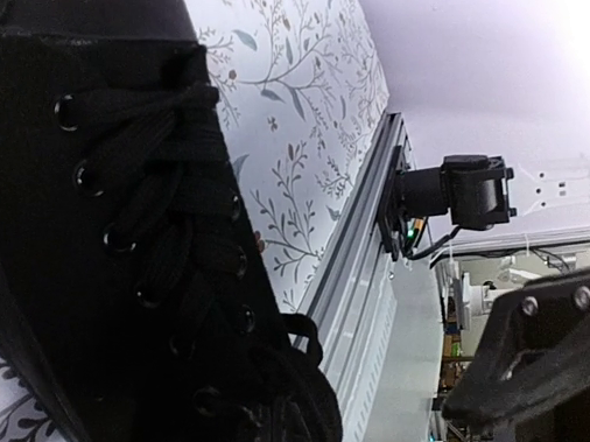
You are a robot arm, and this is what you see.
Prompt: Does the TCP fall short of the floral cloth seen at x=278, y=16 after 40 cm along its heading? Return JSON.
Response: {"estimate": false}

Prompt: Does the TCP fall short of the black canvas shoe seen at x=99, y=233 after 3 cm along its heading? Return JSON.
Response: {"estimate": false}

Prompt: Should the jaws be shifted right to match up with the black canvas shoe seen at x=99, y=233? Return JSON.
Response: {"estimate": false}

